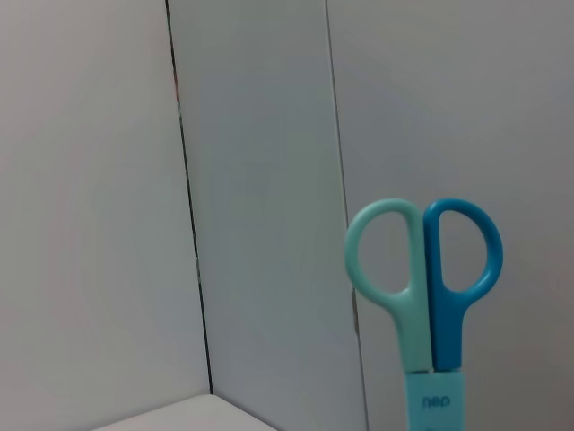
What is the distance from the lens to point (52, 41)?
793 millimetres

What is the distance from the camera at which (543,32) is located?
370 millimetres

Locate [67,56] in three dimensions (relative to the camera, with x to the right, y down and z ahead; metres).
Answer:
(-0.331, -0.236, 0.805)

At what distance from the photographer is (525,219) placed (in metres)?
0.398

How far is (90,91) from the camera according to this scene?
2.697 ft

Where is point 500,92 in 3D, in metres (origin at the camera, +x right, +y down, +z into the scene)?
(0.152, -0.092, 0.402)

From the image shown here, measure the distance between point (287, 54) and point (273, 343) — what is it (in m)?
0.373

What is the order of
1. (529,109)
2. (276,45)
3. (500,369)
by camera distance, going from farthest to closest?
1. (276,45)
2. (500,369)
3. (529,109)

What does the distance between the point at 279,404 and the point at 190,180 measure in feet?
1.261

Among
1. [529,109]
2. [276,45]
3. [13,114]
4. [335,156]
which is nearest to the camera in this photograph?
[529,109]

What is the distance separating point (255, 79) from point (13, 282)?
1.438 feet

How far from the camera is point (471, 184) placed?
1.417ft

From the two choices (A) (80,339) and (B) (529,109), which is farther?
(A) (80,339)

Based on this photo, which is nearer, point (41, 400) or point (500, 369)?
point (500, 369)

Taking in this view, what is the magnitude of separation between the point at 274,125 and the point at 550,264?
1.215 ft

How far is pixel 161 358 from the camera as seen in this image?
2.888 ft

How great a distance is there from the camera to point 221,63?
758mm

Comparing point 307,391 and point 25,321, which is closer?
point 307,391

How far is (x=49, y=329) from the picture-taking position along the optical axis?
0.789 meters

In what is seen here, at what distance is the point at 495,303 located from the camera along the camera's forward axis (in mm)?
428

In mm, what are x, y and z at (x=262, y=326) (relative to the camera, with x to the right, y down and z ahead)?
(-43, 152, 752)

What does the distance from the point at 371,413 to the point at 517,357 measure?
20.5cm

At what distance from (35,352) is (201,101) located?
0.434 m
